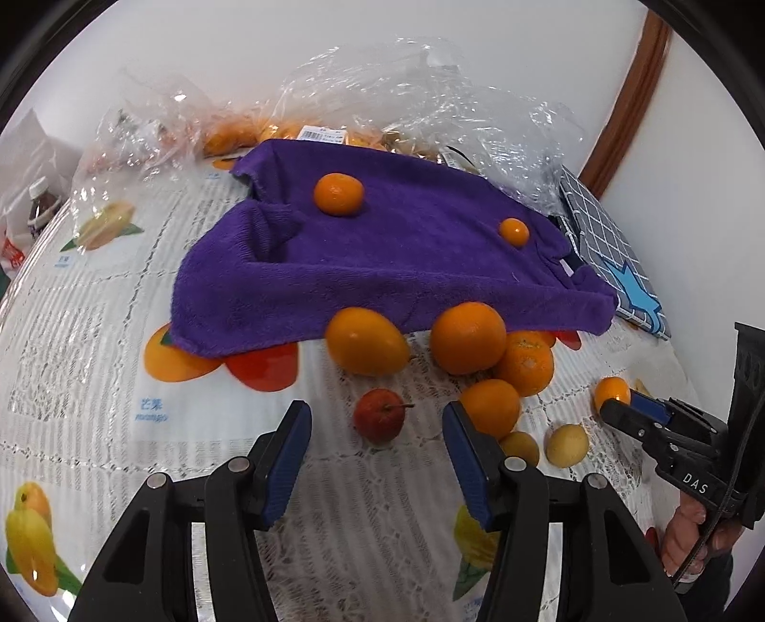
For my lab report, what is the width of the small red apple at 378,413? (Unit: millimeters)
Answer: 22
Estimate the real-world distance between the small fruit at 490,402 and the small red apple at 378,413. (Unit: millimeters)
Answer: 53
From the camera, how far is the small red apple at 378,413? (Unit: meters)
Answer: 0.12
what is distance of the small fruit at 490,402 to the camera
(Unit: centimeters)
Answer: 13
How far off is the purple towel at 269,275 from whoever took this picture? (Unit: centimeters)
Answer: 12
